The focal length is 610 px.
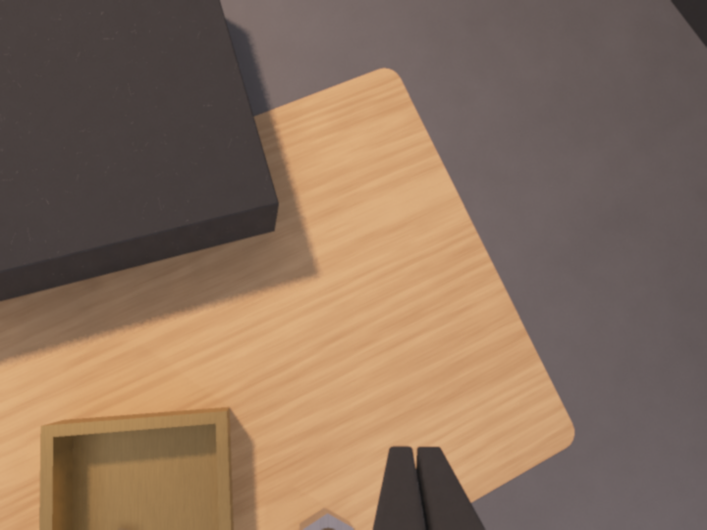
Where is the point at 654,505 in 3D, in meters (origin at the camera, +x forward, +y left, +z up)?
(0.427, -0.211, -0.169)

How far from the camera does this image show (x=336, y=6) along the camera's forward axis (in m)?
0.452

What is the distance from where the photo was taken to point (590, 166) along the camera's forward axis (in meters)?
0.464

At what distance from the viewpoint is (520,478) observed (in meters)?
0.415

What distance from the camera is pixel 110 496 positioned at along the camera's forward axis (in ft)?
1.210

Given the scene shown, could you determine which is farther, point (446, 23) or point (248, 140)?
point (446, 23)

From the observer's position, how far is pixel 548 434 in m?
0.422

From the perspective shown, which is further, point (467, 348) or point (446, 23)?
point (446, 23)

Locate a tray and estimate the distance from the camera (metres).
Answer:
(137, 472), 0.373 metres

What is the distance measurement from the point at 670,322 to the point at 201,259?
342 mm

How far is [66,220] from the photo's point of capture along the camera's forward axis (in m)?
0.325

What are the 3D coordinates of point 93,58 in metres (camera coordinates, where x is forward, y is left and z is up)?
(0.342, 0.145, 0.116)

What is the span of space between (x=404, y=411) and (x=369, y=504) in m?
0.063

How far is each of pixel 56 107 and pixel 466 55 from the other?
0.289m

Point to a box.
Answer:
(122, 139)

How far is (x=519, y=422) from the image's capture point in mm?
421

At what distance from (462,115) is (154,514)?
342mm

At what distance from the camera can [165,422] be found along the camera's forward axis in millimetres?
345

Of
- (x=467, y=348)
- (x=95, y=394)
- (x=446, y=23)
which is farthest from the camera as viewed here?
(x=446, y=23)
